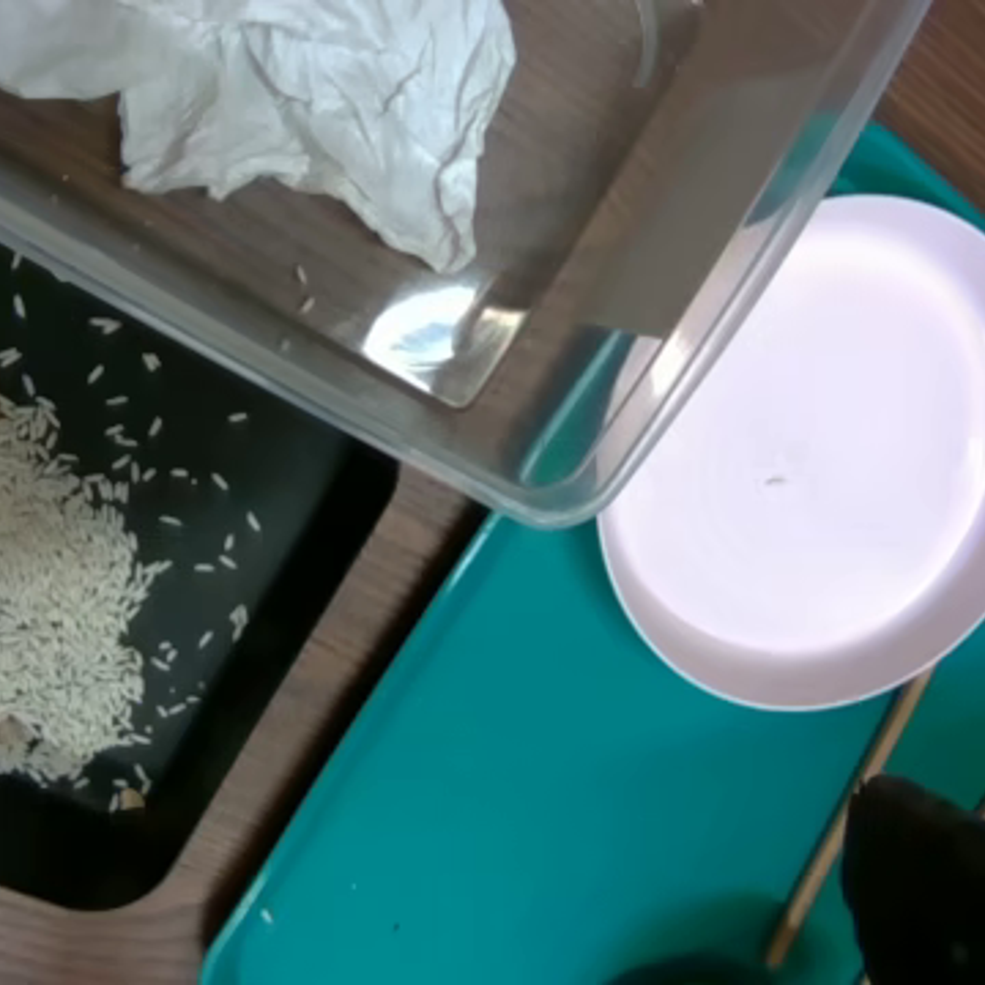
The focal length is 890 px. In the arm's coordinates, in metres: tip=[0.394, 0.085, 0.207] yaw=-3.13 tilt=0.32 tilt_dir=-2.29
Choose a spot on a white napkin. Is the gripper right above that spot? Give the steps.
White napkin: at (326, 94)
Going straight down, the gripper lands at: (284, 461)
Gap right in the image ≈ 0.014 m
Gap up in the image ≈ 0.112 m
Image right, in the arm's axes = (cos(yaw), sin(yaw)) = (cos(-3.13), sin(-3.13)) = (-1.000, -0.012)
Image up, in the arm's axes = (-sin(yaw), cos(yaw)) = (0.012, -1.000)
Move = gap right · image right + gap up · image up = 0.014 · (-1.000, -0.012) + 0.112 · (0.012, -1.000) = (-0.013, -0.112) m
New position = tip + move = (0.394, 0.085) + (-0.013, -0.112) = (0.381, -0.027) m
Distance to move = √((-0.013)² + (-0.112)²) = 0.113 m
Lined up (within 0.02 m)? 0.113 ≥ 0.02, so no
